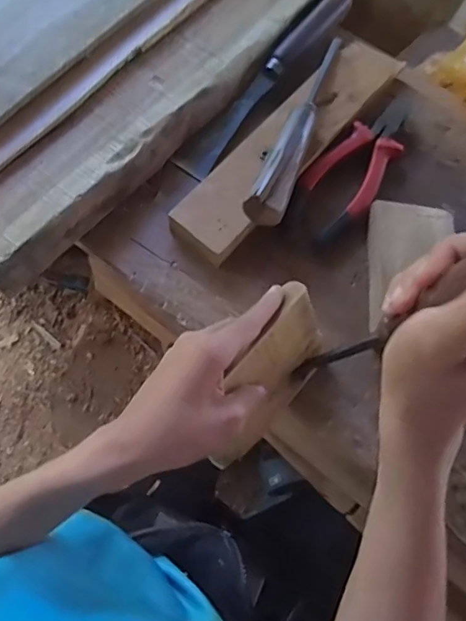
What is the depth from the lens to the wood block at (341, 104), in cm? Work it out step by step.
Edges: (373, 48), (189, 244)
Actual span across the line of sight ≈ 24.7 cm
Span in the image = √((373 − 189)² + (244 − 48)²) = 269 px
Focal length ≈ 500 px
Depth = focal length × actual span ÷ span in the image = 500 × 24.7 ÷ 269 = 45.9 cm
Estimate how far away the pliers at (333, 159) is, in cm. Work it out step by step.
Edges: (410, 102), (284, 228)
Actual span across the line of sight ≈ 16.5 cm
Span in the image = √((410 − 284)² + (228 − 102)²) = 178 px
Depth = focal length × actual span ÷ span in the image = 500 × 16.5 ÷ 178 = 46.3 cm
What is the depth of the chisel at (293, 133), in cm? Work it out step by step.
Edges: (342, 40), (252, 223)
Actual span across the line of sight ≈ 18.2 cm
Span in the image = √((342 − 252)² + (223 − 40)²) = 204 px
Depth = focal length × actual span ÷ span in the image = 500 × 18.2 ÷ 204 = 44.6 cm
